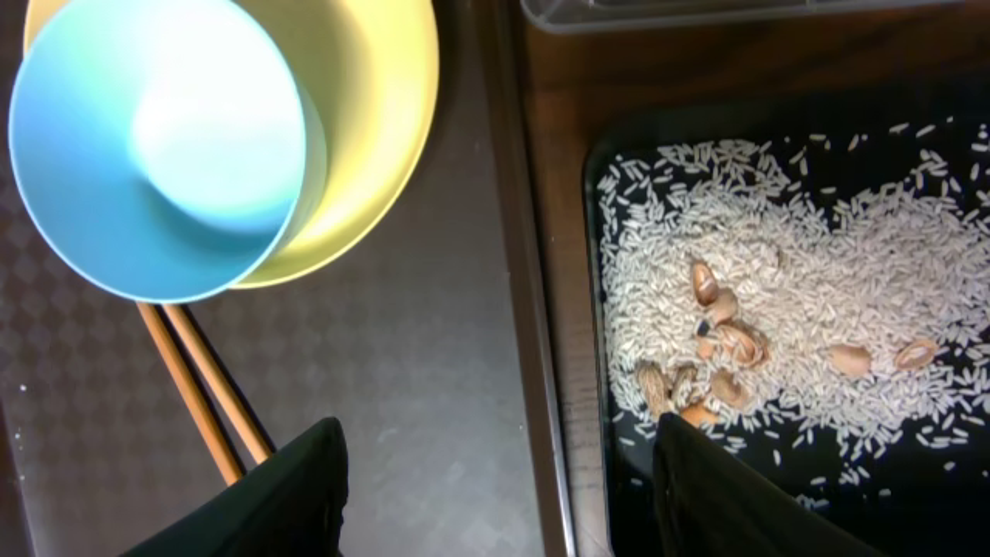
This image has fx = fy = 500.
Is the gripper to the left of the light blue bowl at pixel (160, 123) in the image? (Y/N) N.
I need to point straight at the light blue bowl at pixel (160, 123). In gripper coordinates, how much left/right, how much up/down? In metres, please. 0.156m left, 0.040m up.
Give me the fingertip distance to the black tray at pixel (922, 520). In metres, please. 0.233m.
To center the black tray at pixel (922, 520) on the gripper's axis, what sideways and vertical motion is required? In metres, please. 0.186m right, 0.114m down.
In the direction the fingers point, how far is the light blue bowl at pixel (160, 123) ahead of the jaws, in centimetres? 16.9cm.
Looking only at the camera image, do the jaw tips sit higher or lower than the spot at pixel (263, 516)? Higher.
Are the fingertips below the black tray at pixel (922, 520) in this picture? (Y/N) N.
